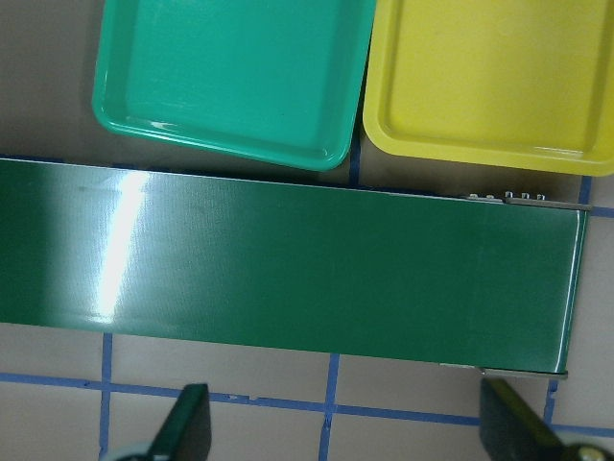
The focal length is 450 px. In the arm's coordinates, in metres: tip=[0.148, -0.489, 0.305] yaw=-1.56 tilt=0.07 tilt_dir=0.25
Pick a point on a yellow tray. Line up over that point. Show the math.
Yellow tray: at (486, 82)
Going straight down, the gripper lands at: (327, 282)
Error right in the picture ≈ 0.163 m
Error up in the picture ≈ 0.187 m
Picture right, in the arm's axes = (cos(yaw), sin(yaw)) = (cos(-1.56), sin(-1.56)) = (0.011, -1.000)
Picture up, in the arm's axes = (-sin(yaw), cos(yaw)) = (1.000, 0.011)
Move = error right × picture right + error up × picture up = 0.163 × (0.011, -1.000) + 0.187 × (1.000, 0.011) = (0.189, -0.161) m
Target = tip + move = (0.148, -0.489) + (0.189, -0.161) = (0.337, -0.650) m
Length of the move = √(0.189² + (-0.161)²) = 0.248 m
Lined up already (within 0.02 m)? 0.248 ≥ 0.02, so no
